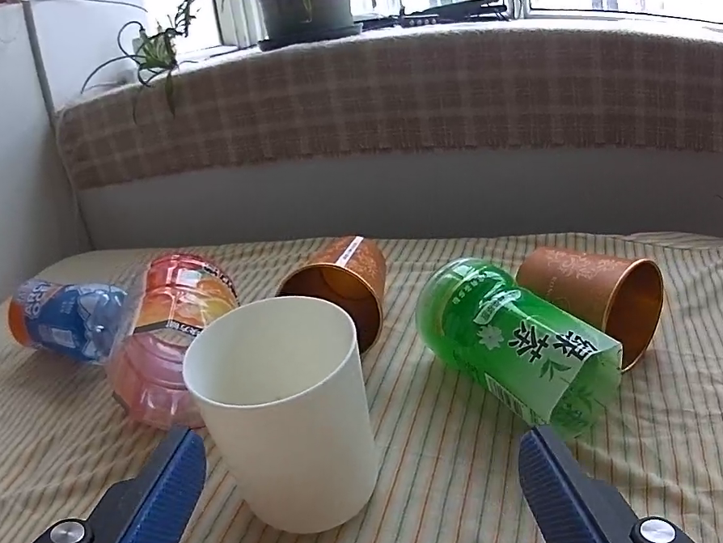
Moving the plain white plastic cup at pixel (x=275, y=372) over to the copper paper cup at pixel (x=603, y=284) requires a horizontal shift in the frame to the right.
In this photo, the way the plain white plastic cup at pixel (x=275, y=372) must go, left or right, to reach the green bottle at pixel (x=554, y=368) is right.
In this shot, the vertical image direction of the plain white plastic cup at pixel (x=275, y=372) with respect to the copper paper cup at pixel (x=603, y=284) is down.
Sliding the copper paper cup at pixel (x=603, y=284) over to the green bottle at pixel (x=554, y=368) would move it in the image in this vertical direction: down.
